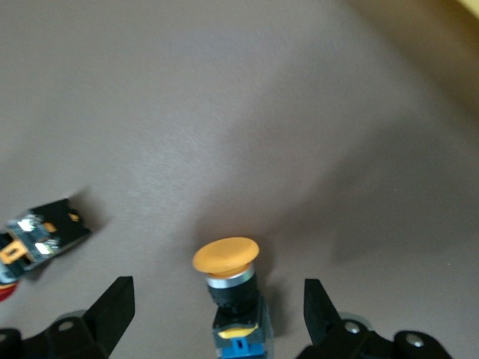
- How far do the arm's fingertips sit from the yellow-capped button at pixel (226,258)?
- 0.6 in
